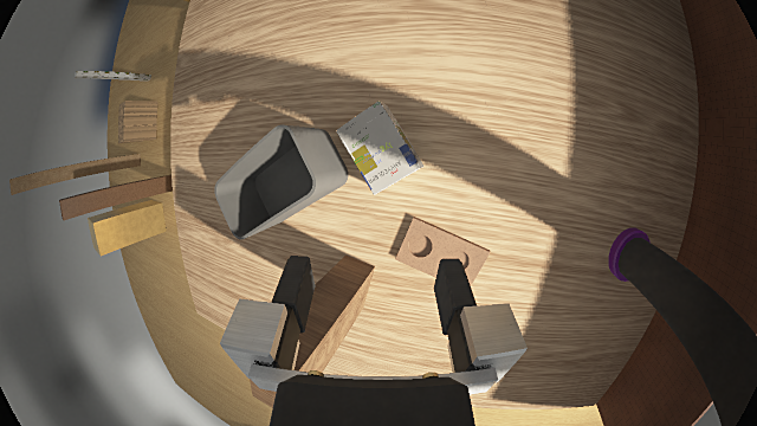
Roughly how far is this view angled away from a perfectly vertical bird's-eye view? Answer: About 21 degrees
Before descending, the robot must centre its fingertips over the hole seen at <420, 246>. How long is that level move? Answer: About 8 cm
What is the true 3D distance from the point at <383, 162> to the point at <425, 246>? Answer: About 14 cm
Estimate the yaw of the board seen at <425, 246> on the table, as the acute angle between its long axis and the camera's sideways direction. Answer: About 20 degrees
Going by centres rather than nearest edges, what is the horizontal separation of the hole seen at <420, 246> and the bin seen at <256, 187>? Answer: About 23 cm
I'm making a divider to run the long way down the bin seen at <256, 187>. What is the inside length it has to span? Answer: About 18 cm
